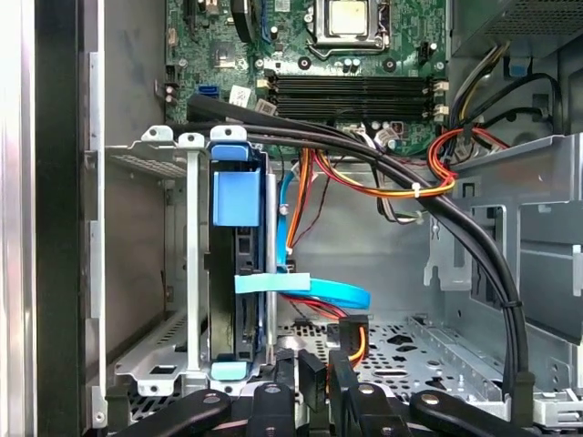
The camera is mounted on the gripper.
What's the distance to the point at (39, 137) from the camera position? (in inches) approximately 6.1 in
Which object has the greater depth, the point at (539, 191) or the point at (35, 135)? the point at (539, 191)
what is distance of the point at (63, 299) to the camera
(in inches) approximately 6.1 in
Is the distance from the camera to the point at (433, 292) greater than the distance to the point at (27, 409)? yep
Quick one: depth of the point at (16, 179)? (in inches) approximately 6.0 in
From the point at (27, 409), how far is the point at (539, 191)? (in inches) approximately 10.8 in
